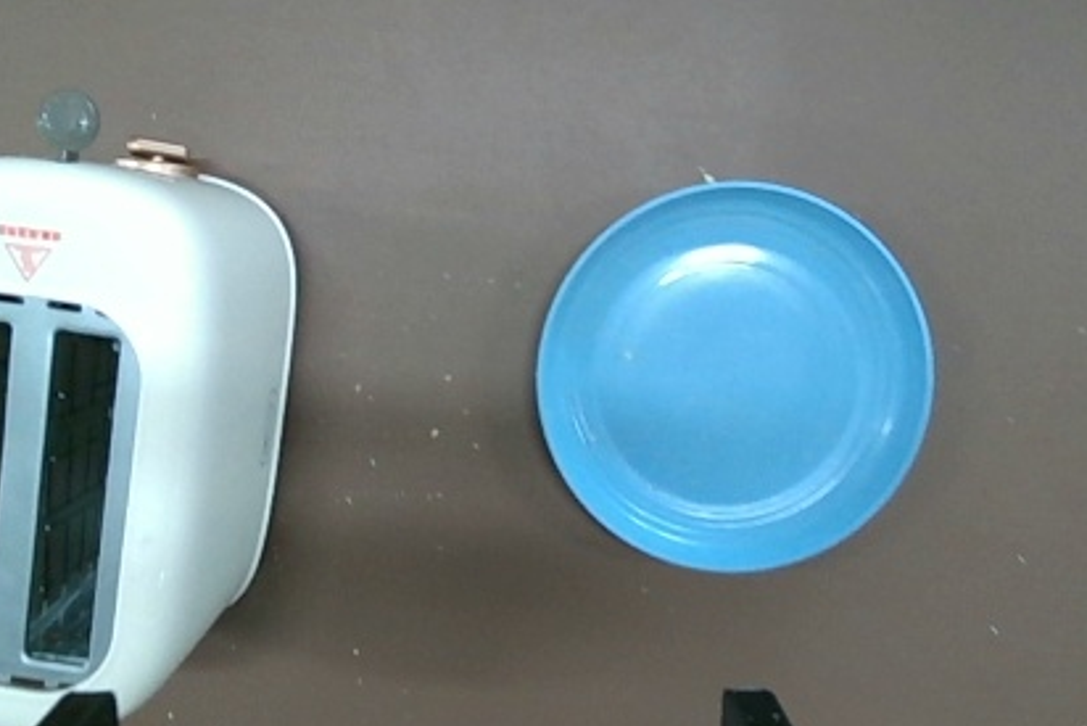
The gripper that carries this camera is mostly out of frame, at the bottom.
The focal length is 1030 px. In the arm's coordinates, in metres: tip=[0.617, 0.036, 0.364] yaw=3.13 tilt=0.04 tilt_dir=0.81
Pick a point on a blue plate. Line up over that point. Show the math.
Blue plate: pixel (734, 352)
Where the gripper would land: (489, 360)
Offset right in the image ≈ 0.128 m
Offset up in the image ≈ 0.003 m
Image right, in the arm's axes = (cos(yaw), sin(yaw)) = (cos(3.13), sin(3.13)) = (-1.000, 0.012)
Image up, in the arm's axes = (-sin(yaw), cos(yaw)) = (-0.012, -1.000)
Move = offset right × image right + offset up × image up = 0.128 × (-1.000, 0.012) + 0.003 × (-0.012, -1.000) = (-0.128, -0.001) m
Target = tip + move = (0.617, 0.036) + (-0.128, -0.001) = (0.489, 0.035) m
Distance to move = √((-0.128)² + (-0.001)²) = 0.128 m
Lined up to begin with (within 0.02 m)? 0.128 ≥ 0.02, so no
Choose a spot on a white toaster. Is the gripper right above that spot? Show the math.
White toaster: pixel (62, 434)
Where the gripper would land: (489, 360)
Offset right in the image ≈ -0.163 m
Offset up in the image ≈ -0.004 m
Image right, in the arm's axes = (cos(yaw), sin(yaw)) = (cos(3.13), sin(3.13)) = (-1.000, 0.012)
Image up, in the arm's axes = (-sin(yaw), cos(yaw)) = (-0.012, -1.000)
Move = offset right × image right + offset up × image up = -0.163 × (-1.000, 0.012) + (-0.004) × (-0.012, -1.000) = (0.163, 0.002) m
Target = tip + move = (0.617, 0.036) + (0.163, 0.002) = (0.780, 0.038) m
Distance to move = √(0.163² + 0.002²) = 0.163 m
Lined up (within 0.02 m)? 0.163 ≥ 0.02, so no
